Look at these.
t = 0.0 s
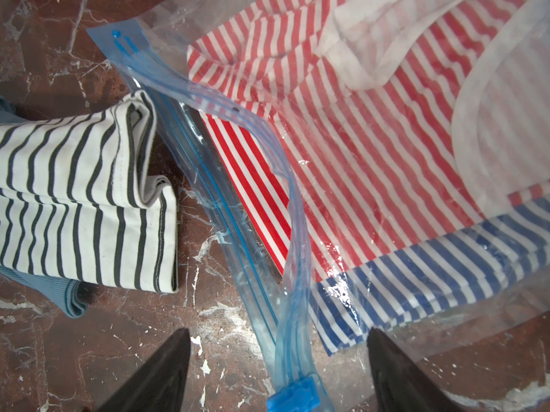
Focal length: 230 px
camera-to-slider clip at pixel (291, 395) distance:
13.5cm
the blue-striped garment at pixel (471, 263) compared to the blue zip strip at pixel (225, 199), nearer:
The blue-striped garment
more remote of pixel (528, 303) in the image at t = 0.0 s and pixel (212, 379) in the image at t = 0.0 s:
Pixel (212, 379) in the image at t = 0.0 s
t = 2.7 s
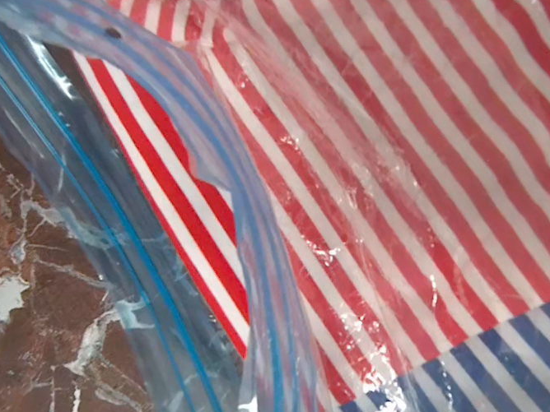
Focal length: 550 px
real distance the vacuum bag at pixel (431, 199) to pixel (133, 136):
9.9cm
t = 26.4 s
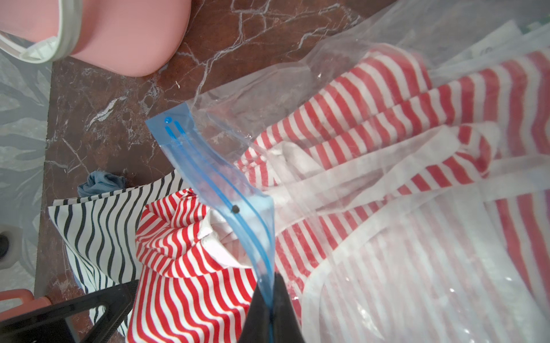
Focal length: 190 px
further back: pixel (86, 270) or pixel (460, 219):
Pixel (86, 270)
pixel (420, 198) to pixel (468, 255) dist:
4.0cm
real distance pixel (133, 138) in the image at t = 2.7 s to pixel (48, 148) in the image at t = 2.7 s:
5.3cm
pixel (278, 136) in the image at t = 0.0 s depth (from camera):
16.3cm
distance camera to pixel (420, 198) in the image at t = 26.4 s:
13.0cm
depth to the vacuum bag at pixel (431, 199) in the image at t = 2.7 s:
16.3cm
